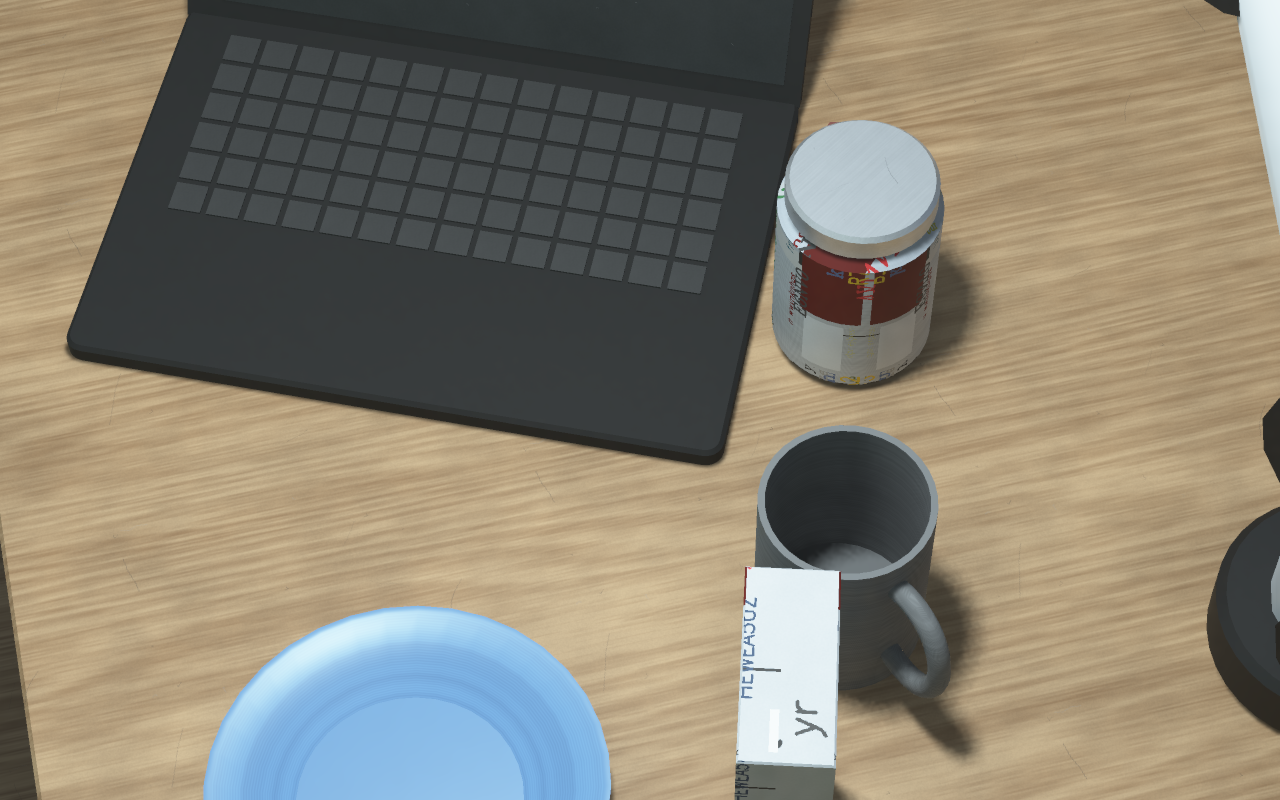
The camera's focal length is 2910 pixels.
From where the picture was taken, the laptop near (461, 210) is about 141 cm away.
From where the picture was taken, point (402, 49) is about 147 cm away.
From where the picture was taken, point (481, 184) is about 142 cm away.
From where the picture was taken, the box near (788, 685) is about 108 cm away.
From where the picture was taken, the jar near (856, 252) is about 128 cm away.
